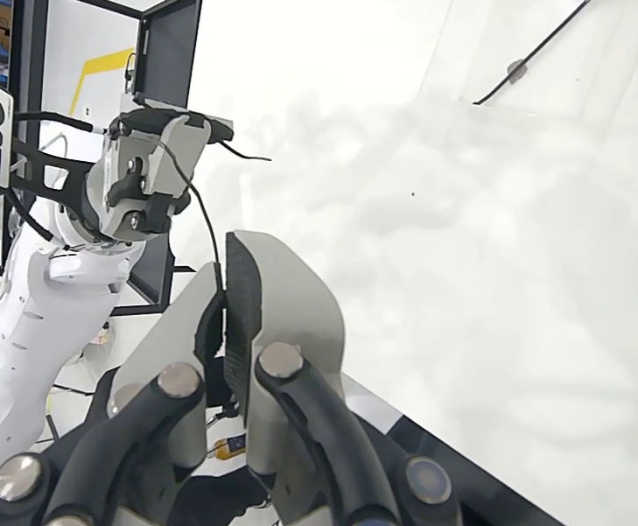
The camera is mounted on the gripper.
(1) Is pixel x=63, y=52 located more distant from the camera compared to pixel x=381, y=26? (yes/no)
Solution: Yes
(2) dist pixel x=163, y=450 to pixel x=570, y=228?
Solution: About 0.26 m, straight-line.
(3) Which is closer: pixel x=377, y=325, pixel x=528, y=278?
Solution: Pixel x=528, y=278 is closest.
(4) how much deeper in the frame is pixel x=468, y=215 than pixel x=163, y=450
Solution: Estimated 0.23 m.
(5) How far does pixel x=377, y=325 sit from pixel x=63, y=52?
Solution: approx 4.16 m
